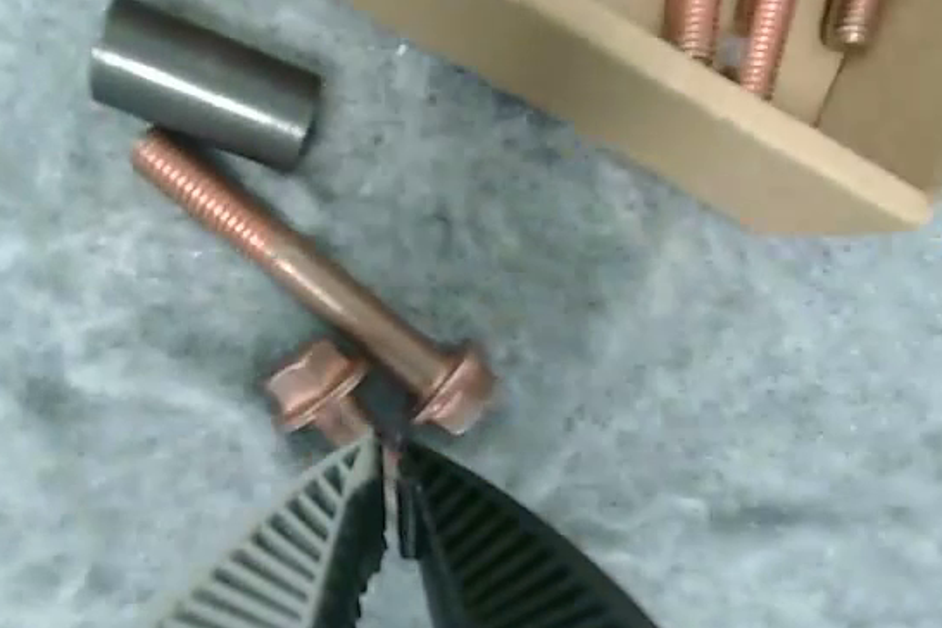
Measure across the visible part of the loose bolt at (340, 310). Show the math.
Real size ≈ 7.5 cm
Endpoints: (132, 164), (484, 412)
Size in the image = √((484 - 132)² + (412 - 164)²) = 431 px
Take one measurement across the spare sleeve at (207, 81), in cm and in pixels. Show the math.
Real size ≈ 1.7 cm
Endpoints: (185, 135), (227, 36)
Size in the image = √((227 - 185)² + (135 - 36)²) = 108 px
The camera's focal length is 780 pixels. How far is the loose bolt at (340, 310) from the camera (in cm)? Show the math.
Depth = focal length · real size / size in the image = 780 · 7.5 / 431 = 13.6 cm
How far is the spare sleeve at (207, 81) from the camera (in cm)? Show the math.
Depth = focal length · real size / size in the image = 780 · 1.7 / 108 = 12.3 cm
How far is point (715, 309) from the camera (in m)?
0.150
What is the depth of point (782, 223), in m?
0.140
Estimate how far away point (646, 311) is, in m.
0.148
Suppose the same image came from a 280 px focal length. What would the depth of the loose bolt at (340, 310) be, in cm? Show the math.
Depth = focal length · real size / size in the image = 280 · 7.5 / 431 = 4.9 cm
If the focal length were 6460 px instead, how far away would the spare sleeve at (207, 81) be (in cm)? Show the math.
Depth = focal length · real size / size in the image = 6460 · 1.7 / 108 = 101.7 cm
